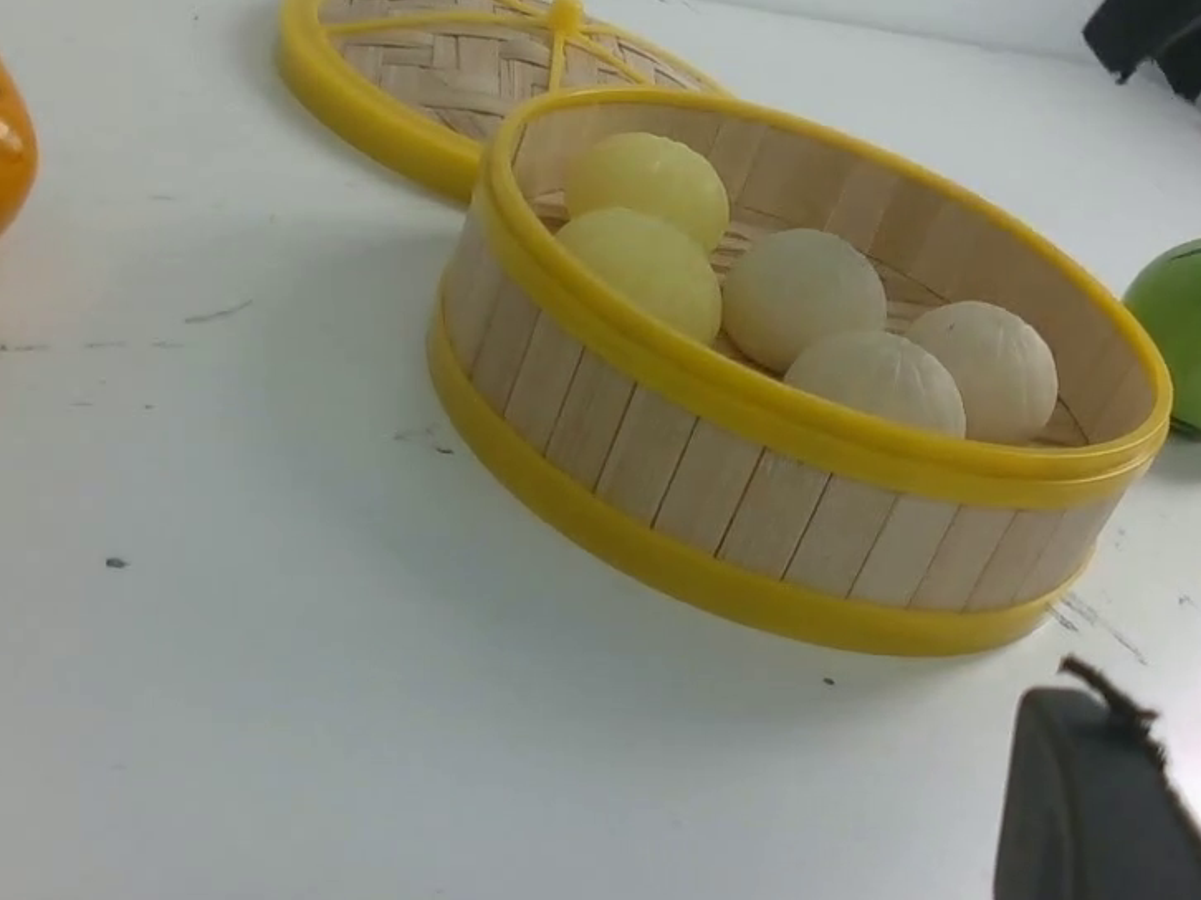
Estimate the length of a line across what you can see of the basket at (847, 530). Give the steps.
True span ≈ 19.8 cm
Opposite edges: (457, 245), (1114, 508)
Apparent span = √((1114 - 457)² + (508 - 245)²) = 708 px
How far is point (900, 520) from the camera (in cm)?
37.6
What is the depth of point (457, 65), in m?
0.592
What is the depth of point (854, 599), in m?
0.390
